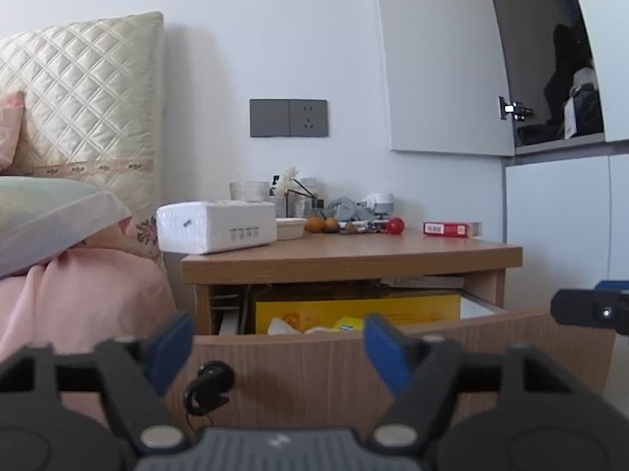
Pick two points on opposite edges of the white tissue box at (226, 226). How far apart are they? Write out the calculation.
True size: about 15.9 cm
Edges: (157, 229), (275, 224)
Size in pixels = sqrt((275 - 157)^2 + (229 - 224)^2) = 118 px
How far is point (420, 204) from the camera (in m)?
0.903
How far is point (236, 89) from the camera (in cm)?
84.6
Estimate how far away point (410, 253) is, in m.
0.417
